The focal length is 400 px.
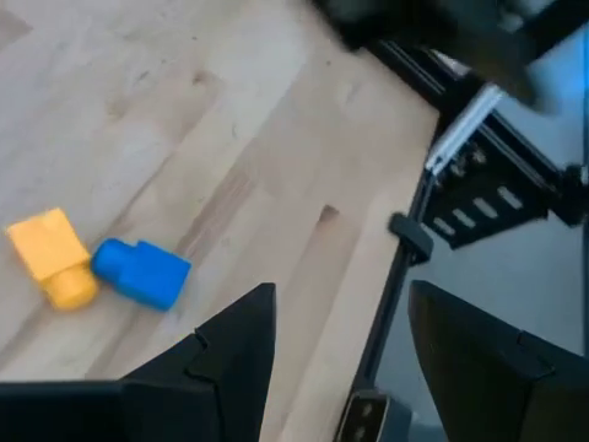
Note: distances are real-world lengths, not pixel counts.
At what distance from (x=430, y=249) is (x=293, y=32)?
291 millimetres

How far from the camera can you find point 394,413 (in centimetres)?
28.3

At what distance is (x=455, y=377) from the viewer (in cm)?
7.7

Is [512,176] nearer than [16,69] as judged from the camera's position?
No

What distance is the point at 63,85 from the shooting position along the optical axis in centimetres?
31.1

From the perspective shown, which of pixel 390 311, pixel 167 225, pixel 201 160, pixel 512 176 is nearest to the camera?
pixel 167 225

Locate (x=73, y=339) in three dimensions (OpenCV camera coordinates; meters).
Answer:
(-0.141, 0.076, 0.255)

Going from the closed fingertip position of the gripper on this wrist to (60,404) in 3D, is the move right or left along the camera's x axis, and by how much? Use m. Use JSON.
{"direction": "left", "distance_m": 0.034}

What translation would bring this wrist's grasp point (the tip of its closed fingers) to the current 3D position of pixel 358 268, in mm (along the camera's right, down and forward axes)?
(49, 25, 272)

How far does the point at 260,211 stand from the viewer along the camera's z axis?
0.35m

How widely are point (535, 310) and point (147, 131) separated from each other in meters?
2.06

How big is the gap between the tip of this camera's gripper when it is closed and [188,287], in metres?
0.21

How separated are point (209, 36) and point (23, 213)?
24.2 cm

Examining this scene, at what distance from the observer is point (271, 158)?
14.96 inches

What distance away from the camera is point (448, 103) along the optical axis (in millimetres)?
532

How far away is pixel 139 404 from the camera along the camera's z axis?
0.127ft

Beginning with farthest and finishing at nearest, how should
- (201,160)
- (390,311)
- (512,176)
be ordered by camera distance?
(512,176) → (390,311) → (201,160)

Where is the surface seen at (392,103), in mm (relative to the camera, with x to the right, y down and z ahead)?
(124, -148, 500)

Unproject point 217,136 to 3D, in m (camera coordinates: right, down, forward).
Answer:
(-0.069, -0.076, 0.360)

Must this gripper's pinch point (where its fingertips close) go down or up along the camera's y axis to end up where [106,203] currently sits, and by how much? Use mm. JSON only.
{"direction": "up", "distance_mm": 33}

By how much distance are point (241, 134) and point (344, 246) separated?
0.472 feet

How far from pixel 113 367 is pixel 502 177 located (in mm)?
552

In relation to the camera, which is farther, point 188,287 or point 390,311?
point 390,311

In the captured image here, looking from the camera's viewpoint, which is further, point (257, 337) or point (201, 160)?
point (201, 160)

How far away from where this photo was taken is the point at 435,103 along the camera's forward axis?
53.9 centimetres

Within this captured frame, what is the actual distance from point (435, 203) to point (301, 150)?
35.0 cm

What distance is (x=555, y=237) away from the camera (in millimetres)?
2188
